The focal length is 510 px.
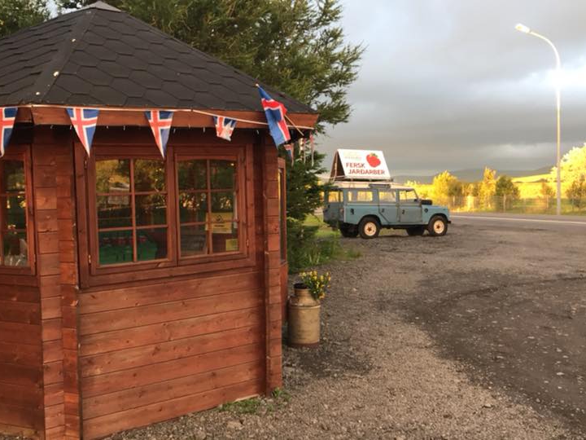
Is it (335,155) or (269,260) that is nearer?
(269,260)

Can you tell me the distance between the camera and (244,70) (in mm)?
11896

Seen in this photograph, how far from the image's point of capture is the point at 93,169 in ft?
13.2

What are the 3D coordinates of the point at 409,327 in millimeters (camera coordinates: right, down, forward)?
(1716, 1583, 7424)

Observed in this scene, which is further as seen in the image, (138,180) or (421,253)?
(421,253)

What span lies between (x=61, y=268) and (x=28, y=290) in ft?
1.09

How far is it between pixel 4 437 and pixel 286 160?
26.9ft

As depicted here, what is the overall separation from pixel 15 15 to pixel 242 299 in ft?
33.6

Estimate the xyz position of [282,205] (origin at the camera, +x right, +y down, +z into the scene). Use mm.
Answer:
(-140, -197, 7032)

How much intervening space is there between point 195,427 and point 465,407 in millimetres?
2447

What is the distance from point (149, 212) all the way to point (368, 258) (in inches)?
406

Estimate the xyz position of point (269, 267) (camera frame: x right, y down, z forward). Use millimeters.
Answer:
(-218, 449, 4795)

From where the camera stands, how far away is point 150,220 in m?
4.27

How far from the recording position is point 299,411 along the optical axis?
4629 millimetres

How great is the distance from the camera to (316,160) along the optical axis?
39.4 feet

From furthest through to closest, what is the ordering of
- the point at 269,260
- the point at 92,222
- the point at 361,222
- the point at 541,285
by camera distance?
the point at 361,222, the point at 541,285, the point at 269,260, the point at 92,222

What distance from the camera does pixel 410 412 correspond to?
15.0ft

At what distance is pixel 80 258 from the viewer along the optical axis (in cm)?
400

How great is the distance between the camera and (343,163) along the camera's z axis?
778 inches

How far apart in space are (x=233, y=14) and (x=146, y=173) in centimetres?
929

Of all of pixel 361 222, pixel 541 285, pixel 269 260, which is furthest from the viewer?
pixel 361 222

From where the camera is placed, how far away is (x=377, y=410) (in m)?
4.64

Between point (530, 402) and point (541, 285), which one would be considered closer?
point (530, 402)
